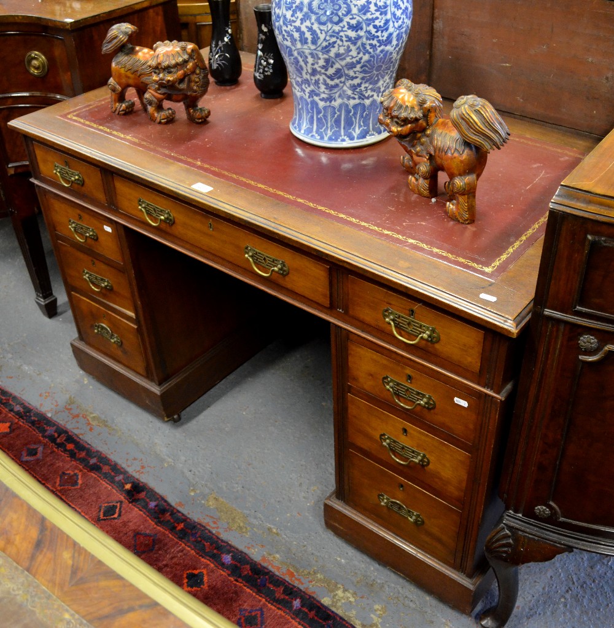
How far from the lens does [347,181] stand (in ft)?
5.05

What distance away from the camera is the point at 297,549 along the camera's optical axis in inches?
72.4

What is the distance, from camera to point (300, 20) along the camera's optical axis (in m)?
1.48

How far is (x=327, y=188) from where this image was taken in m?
1.52

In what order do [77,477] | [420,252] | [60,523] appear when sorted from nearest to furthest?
[60,523]
[420,252]
[77,477]

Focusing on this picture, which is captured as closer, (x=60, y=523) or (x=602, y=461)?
(x=60, y=523)

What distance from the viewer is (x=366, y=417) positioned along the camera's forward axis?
1577 millimetres

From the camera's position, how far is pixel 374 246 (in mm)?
1331

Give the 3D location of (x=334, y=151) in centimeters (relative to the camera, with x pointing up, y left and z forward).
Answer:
(37, -6, 167)

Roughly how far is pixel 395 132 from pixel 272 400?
1.12m

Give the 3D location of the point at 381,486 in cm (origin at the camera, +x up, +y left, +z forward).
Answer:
(-39, -17, 166)

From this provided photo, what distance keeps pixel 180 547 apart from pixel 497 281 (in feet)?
3.64

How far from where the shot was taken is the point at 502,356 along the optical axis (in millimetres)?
1221

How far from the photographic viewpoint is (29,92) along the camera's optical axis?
7.34 ft

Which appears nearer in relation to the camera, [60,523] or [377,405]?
[60,523]

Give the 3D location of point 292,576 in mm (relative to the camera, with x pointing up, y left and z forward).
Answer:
(-641, 35, 1773)

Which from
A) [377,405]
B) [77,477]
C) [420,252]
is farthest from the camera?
[77,477]

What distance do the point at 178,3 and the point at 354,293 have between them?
6.58 feet

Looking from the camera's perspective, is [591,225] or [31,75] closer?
[591,225]

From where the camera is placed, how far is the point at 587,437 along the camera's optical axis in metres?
1.22

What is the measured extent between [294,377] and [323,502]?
553mm

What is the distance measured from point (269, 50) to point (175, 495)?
1208mm

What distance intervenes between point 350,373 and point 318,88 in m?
0.63
